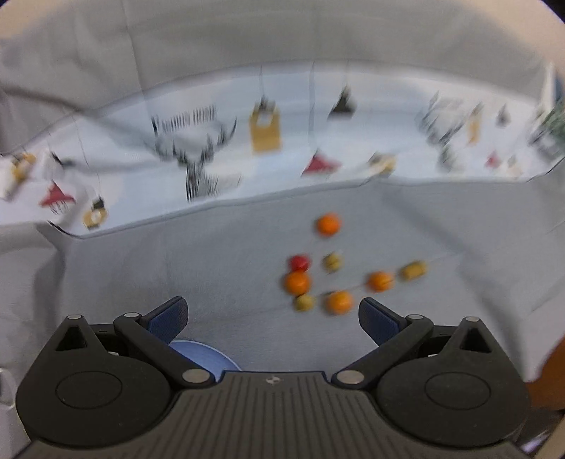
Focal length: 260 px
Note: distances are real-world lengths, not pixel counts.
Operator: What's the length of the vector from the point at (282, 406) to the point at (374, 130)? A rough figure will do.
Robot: 59cm
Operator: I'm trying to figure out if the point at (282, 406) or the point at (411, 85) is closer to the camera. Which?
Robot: the point at (282, 406)
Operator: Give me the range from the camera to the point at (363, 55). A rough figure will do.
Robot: 39cm
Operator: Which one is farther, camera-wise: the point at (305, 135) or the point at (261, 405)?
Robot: the point at (305, 135)
